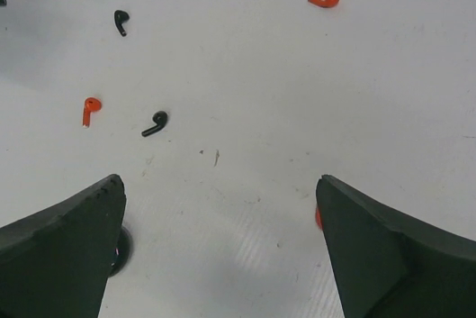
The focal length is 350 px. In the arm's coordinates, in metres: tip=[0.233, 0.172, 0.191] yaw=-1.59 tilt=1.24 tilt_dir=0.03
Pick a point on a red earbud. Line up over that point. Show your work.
Red earbud: pixel (89, 110)
Going straight down, the gripper lands at: (251, 229)
Error right in the picture ≈ -0.166 m
Error up in the picture ≈ 0.125 m
Picture right, in the arm's axes = (cos(yaw), sin(yaw)) = (cos(-1.59), sin(-1.59)) = (-0.019, -1.000)
Picture up, in the arm's axes = (-sin(yaw), cos(yaw)) = (1.000, -0.019)
Move = error right × picture right + error up × picture up = -0.166 × (-0.019, -1.000) + 0.125 × (1.000, -0.019) = (0.128, 0.164) m
New position = tip + move = (0.233, 0.172) + (0.128, 0.164) = (0.361, 0.336) m
Distance to move = √(0.128² + 0.164²) = 0.208 m
Already lined up (within 0.02 m)? 0.208 ≥ 0.02, so no
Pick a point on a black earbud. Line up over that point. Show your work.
Black earbud: pixel (161, 118)
Going straight down, the gripper lands at: (251, 229)
Error right in the picture ≈ -0.086 m
Error up in the picture ≈ 0.109 m
Picture right, in the arm's axes = (cos(yaw), sin(yaw)) = (cos(-1.59), sin(-1.59)) = (-0.019, -1.000)
Picture up, in the arm's axes = (-sin(yaw), cos(yaw)) = (1.000, -0.019)
Move = error right × picture right + error up × picture up = -0.086 × (-0.019, -1.000) + 0.109 × (1.000, -0.019) = (0.111, 0.084) m
New position = tip + move = (0.233, 0.172) + (0.111, 0.084) = (0.344, 0.256) m
Distance to move = √(0.111² + 0.084²) = 0.139 m
Already lined up (within 0.02 m)? 0.139 ≥ 0.02, so no
